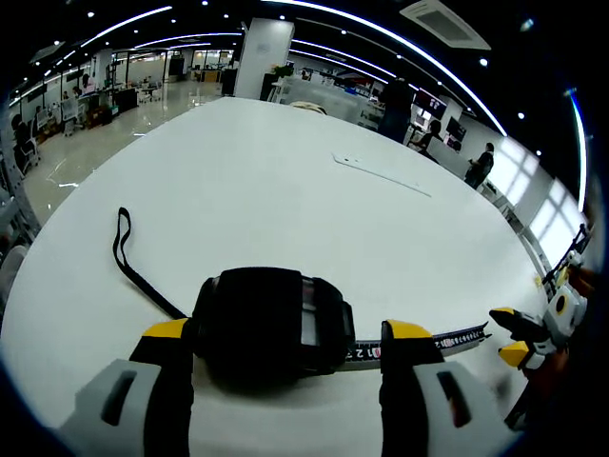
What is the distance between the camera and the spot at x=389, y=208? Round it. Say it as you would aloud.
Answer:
Thirty-three centimetres
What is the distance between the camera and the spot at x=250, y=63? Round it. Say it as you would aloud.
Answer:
Three hundred forty-four centimetres
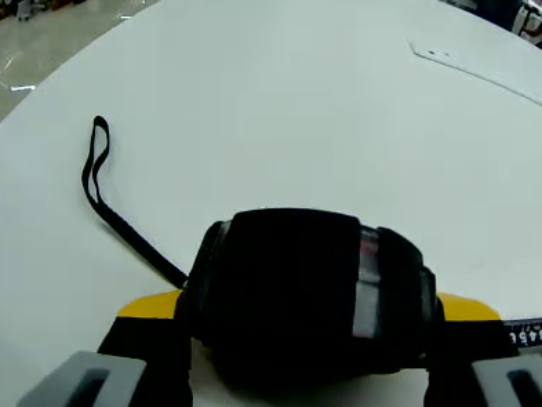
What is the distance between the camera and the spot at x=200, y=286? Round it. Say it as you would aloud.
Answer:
Nine centimetres
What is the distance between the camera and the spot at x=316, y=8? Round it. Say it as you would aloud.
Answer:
Forty-one centimetres
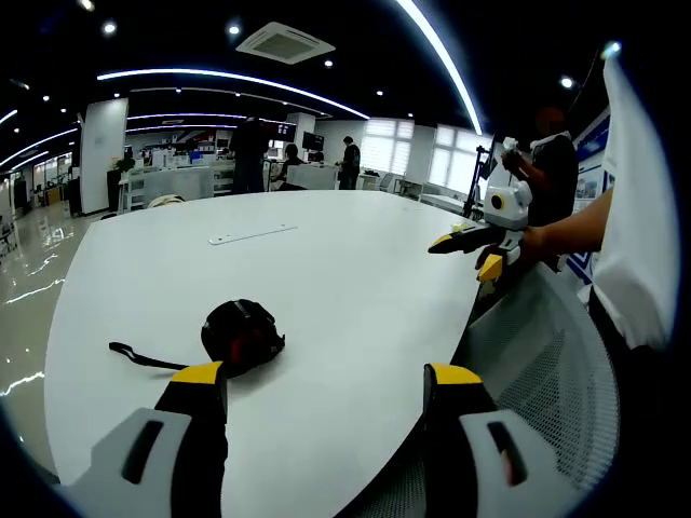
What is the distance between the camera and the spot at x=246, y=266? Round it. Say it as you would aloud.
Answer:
Forty-seven centimetres
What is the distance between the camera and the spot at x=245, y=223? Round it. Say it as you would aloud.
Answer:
Seventy centimetres
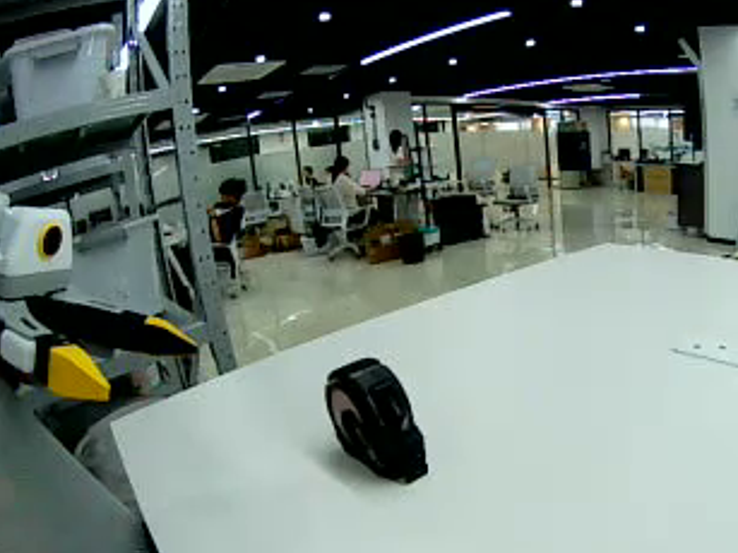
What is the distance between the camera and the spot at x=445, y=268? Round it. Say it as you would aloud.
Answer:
Four hundred forty-six centimetres
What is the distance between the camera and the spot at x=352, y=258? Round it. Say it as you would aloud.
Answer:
Five hundred forty-four centimetres
